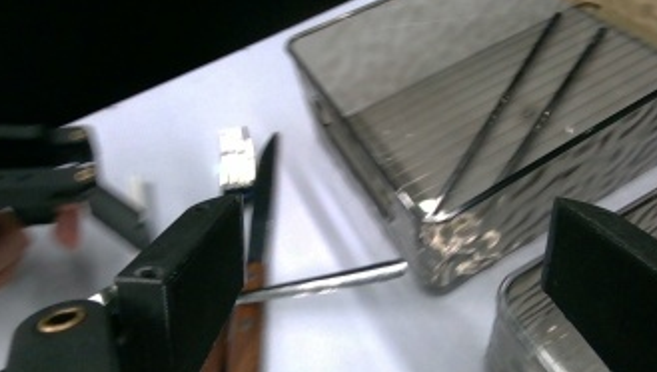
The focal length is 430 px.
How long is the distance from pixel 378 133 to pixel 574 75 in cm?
14.5

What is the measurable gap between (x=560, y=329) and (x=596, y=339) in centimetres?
14.3

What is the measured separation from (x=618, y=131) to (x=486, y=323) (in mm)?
109

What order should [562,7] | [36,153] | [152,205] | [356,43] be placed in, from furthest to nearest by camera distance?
[562,7] → [152,205] → [356,43] → [36,153]

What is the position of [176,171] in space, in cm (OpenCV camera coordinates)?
(-11.0, -1.1, 32.2)

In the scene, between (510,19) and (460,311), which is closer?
(460,311)

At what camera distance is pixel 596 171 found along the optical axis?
8.05 inches

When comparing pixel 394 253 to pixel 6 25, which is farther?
pixel 6 25

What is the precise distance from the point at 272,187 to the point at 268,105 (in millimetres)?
87

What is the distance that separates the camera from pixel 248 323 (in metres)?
0.23

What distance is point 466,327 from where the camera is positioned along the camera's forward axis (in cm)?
21.4

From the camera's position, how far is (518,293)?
0.15 metres

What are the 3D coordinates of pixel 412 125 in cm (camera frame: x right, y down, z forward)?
(5.9, -4.3, 30.1)

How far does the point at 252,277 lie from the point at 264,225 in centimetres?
3.8

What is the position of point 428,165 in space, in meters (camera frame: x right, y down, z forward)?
(0.065, -0.013, 0.277)

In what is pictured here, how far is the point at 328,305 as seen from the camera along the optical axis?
9.33 inches

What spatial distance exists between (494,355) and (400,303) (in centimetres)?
6.0

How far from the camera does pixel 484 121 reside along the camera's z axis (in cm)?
28.9

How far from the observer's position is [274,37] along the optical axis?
0.40 m

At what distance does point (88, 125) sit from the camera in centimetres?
37.7

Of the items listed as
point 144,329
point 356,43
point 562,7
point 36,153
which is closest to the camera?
point 144,329

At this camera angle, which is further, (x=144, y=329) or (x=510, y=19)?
(x=510, y=19)

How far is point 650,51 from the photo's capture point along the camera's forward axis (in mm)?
298
